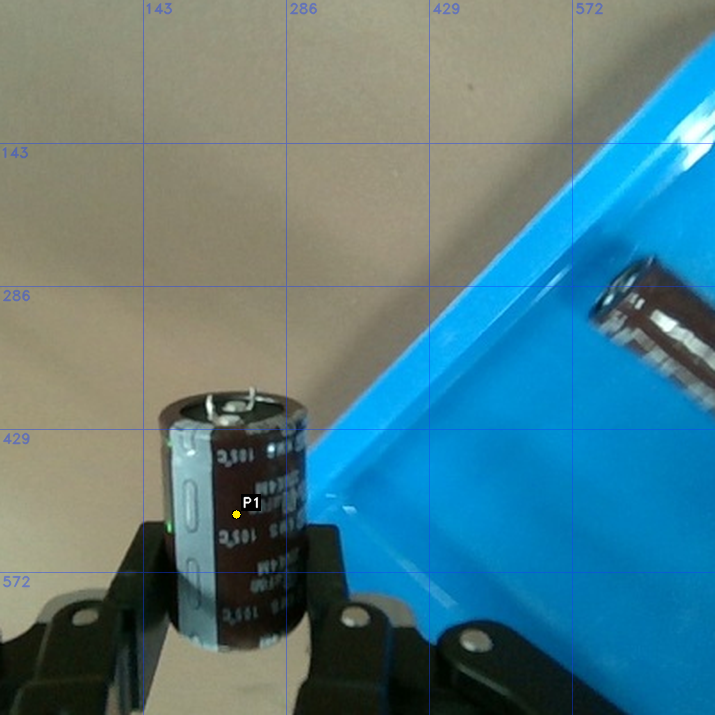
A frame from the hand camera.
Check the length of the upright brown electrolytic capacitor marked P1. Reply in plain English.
0.050 meters.
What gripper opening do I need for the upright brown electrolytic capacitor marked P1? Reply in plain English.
Roughly 0.028 meters.
